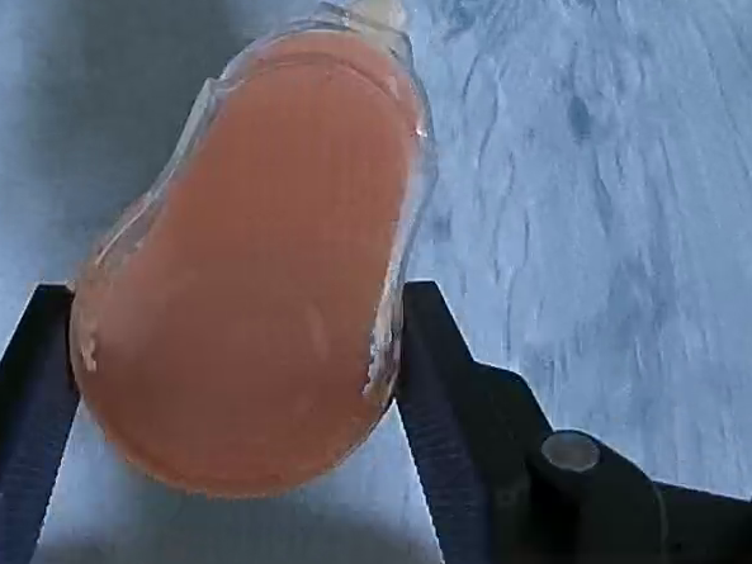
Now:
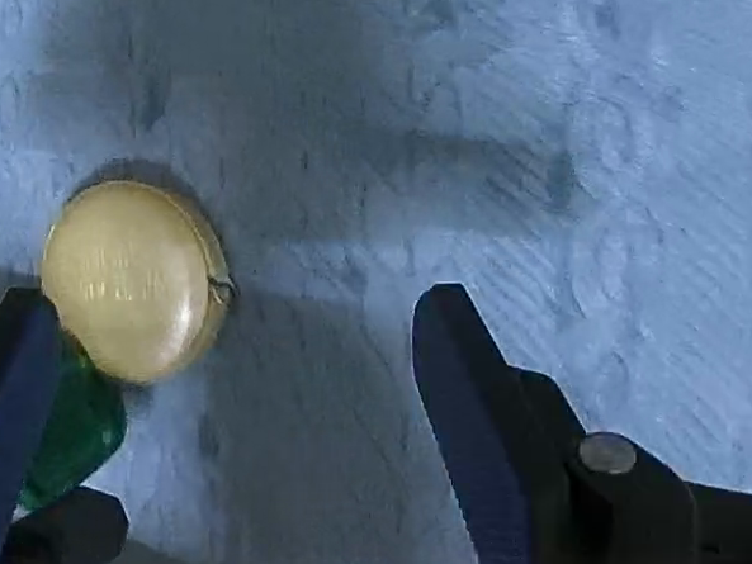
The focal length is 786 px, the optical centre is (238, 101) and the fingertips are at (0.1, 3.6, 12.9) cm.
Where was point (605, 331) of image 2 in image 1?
[637, 217]
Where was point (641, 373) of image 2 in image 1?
[673, 240]
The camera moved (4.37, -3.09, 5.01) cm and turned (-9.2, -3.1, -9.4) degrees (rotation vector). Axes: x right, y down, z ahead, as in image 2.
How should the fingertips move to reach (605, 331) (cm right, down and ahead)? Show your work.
Match in image 1: (637, 217)
Lens distortion: significant, but it mostly cancels in the depth
Corrected for the turn = (637, 217) rotated by (9.2, 3.1, 9.4) degrees = (670, 160)
Disparity in y = 160 - 331 = -171 px
Pixels from centre = 160 - 101 = 59 px
Depth = (focal length · move down - pixels from centre · move ahead) / disparity = (786 · (-3.09) - 59 · 5.01) / (-171) = (-2428.74 - 295.59) / (-171) = -2724.33 / (-171) = 15.9 cm
Right of the camera ≈ 8.3 cm
Down from the camera ≈ 5.3 cm
Offset = (right, down, depth) - fingertips = (8.3, 5.3, 15.9) - (0.1, 3.6, 12.9) = (8.2, 1.7, 3.0) cm
Would the fingertips close on that exact spot? no
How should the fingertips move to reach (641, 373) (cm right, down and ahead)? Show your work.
Match in image 1: (673, 240)
Lens distortion: significant, but it mostly cancels in the depth
Corrected for the turn = (673, 240) rotated by (9.2, 3.1, 9.4) degrees = (701, 188)
Disparity in y = 188 - 373 = -185 px
Pixels from centre = 188 - 101 = 87 px
Depth = (focal length · move down - pixels from centre · move ahead) / disparity = (786 · (-3.09) - 87 · 5.01) / (-185) = (-2428.74 - 435.87) / (-185) = -2864.61 / (-185) = 15.5 cm
Right of the camera ≈ 9.2 cm
Down from the camera ≈ 6.2 cm
Offset = (right, down, depth) - fingertips = (9.2, 6.2, 15.5) - (0.1, 3.6, 12.9) = (9.1, 2.6, 2.6) cm
Would the fingertips close on that exact spot? no
